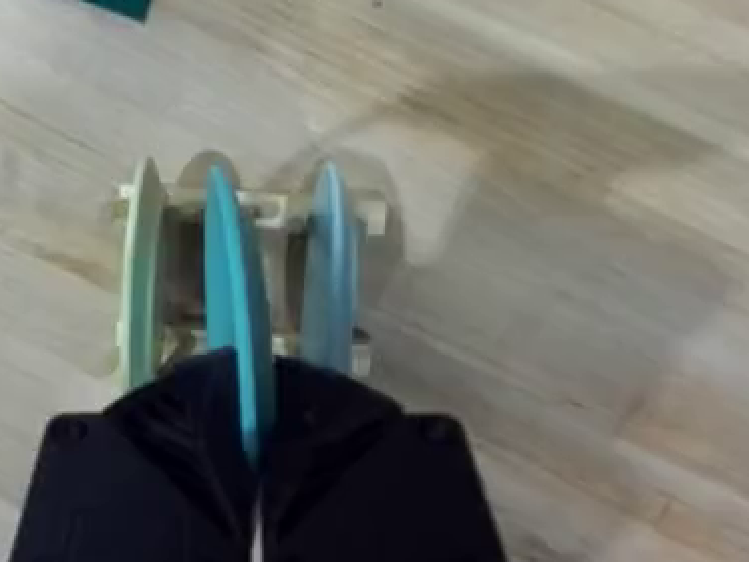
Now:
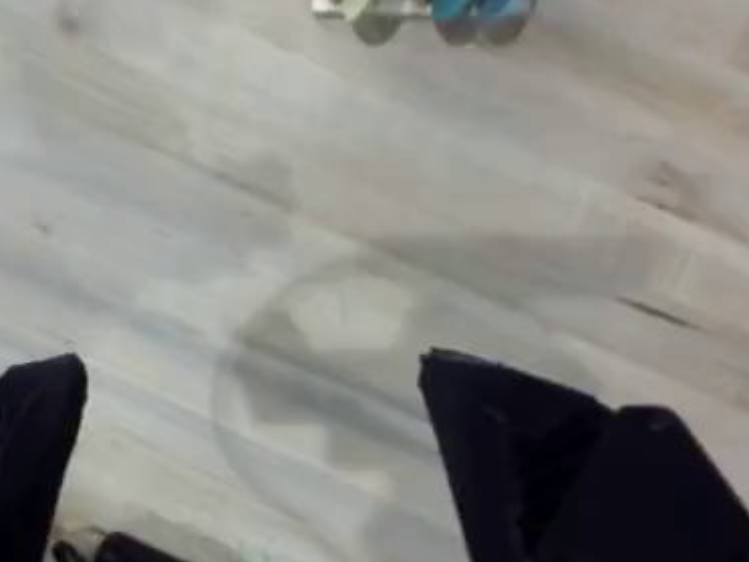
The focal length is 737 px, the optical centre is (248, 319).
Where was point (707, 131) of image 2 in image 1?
[584, 513]
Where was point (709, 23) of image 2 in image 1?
[592, 392]
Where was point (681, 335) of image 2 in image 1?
out of view
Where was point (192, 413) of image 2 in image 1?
out of view
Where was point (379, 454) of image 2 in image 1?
out of view
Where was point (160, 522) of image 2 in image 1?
out of view
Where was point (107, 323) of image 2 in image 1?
out of view
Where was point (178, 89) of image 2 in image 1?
out of view
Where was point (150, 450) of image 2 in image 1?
out of view
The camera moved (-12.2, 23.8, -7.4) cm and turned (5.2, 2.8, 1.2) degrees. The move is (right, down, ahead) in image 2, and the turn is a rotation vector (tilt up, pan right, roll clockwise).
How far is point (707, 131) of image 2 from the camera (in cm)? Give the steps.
In image 1: (584, 513)
Lens distortion: small
With the camera's turn undone = (584, 513) rotated by (-5.2, -2.8, -1.2) degrees = (555, 575)
Parallax in y = 575 - 131 = 444 px
Pixels from centre = 575 - 319 = 256 px
Depth = (focal length * move down - pixels from centre * move ahead) / parallax = (737 * 23.8 - 256 * (-7.4)) / 444 = (17540.6 - (-1894.4)) / 444 = 19435 / 444 = 43.8 cm
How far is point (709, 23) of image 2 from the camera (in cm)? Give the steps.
In image 1: (592, 392)
Lens distortion: small
With the camera's turn undone = (592, 392) rotated by (-5.2, -2.8, -1.2) degrees = (555, 451)
Parallax in y = 451 - 23 = 428 px
Pixels from centre = 451 - 319 = 132 px
Depth = (focal length * move down - pixels from centre * move ahead) / parallax = (737 * 23.8 - 132 * (-7.4)) / 428 = (17540.6 - (-976.8)) / 428 = 18517.4 / 428 = 43.3 cm
